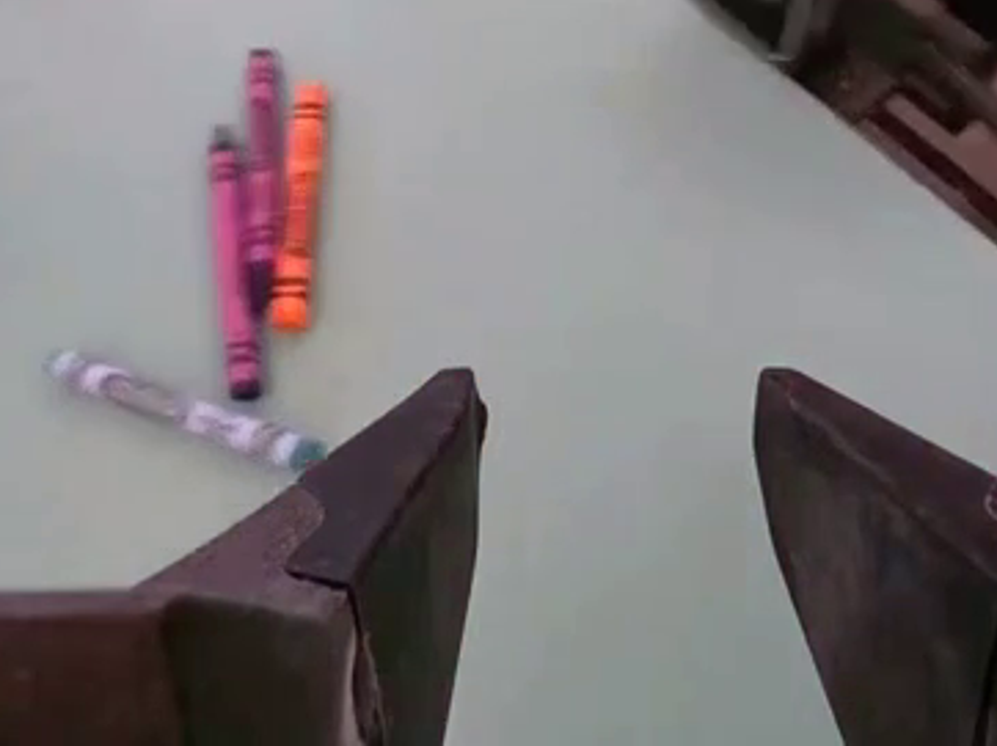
Which half of the photo could you skip when looking for the pink crayon near column 224, row 152, right or left?
right
If pixel rows were numbered from the bottom of the photo upward, which of the orange crayon near column 290, row 306 or the pink crayon near column 224, row 152 would sit on a higher-numbered row?
the pink crayon
